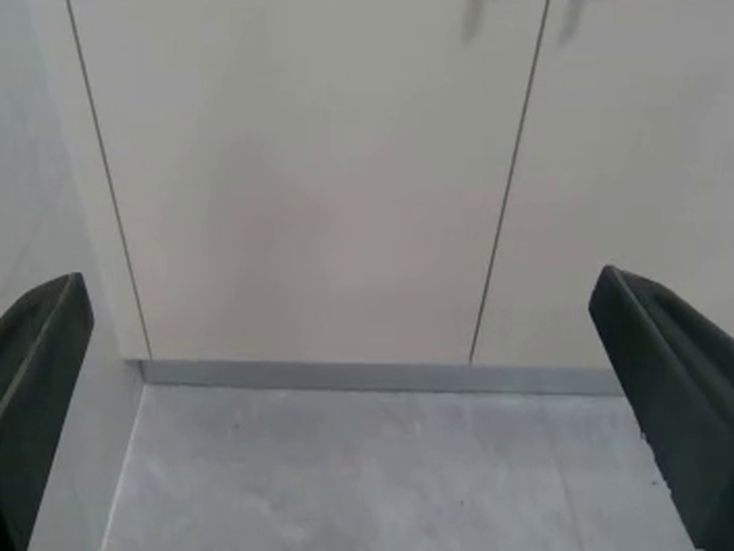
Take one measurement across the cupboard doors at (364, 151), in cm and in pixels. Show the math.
Actual size ~ 38.2 cm
Opposite edges: (105, 151), (510, 151)
Apparent size = 510 - 105 = 405 px
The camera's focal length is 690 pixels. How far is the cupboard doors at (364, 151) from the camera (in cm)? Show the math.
Distance from the camera = focal length * actual size / apparent size = 690 * 38.2 / 405 = 65.1 cm
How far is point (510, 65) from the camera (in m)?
0.58
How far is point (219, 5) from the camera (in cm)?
55.7
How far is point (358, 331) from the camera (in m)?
0.80
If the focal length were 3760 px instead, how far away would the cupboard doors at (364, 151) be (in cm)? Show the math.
Distance from the camera = focal length * actual size / apparent size = 3760 * 38.2 / 405 = 354.6 cm
